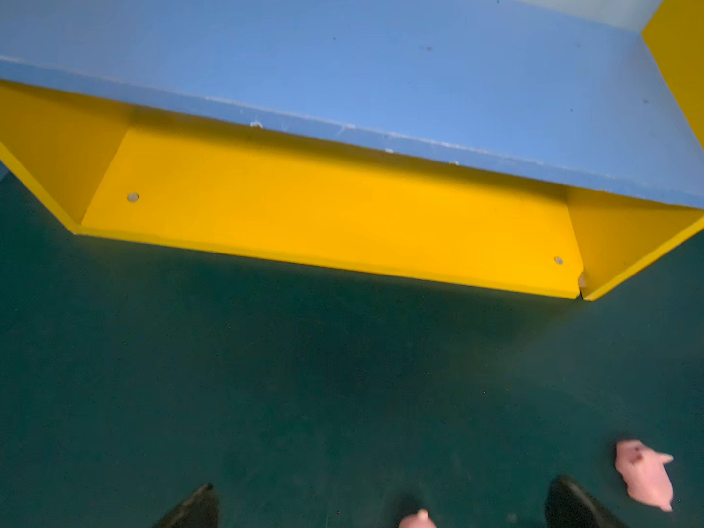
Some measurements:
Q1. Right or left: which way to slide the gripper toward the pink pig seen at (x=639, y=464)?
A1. right

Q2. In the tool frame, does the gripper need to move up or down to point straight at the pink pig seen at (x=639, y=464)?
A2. down

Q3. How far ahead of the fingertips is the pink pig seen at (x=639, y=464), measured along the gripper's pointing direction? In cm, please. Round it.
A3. roughly 12 centimeters

